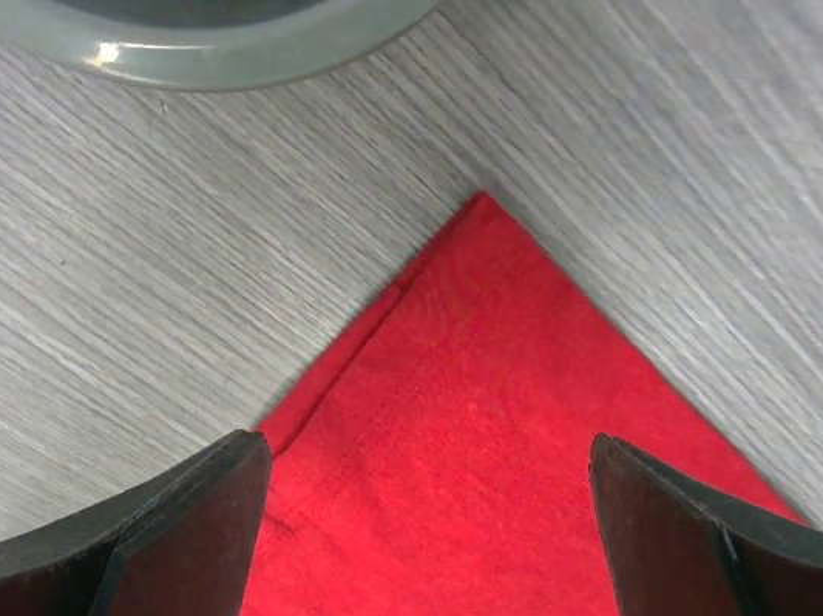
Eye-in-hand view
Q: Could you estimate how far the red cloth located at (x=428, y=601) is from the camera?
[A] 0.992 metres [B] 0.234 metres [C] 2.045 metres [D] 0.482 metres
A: [B]
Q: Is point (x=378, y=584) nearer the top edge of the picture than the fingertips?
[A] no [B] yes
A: [A]
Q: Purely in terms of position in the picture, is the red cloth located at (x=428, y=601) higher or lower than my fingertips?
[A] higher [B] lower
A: [B]
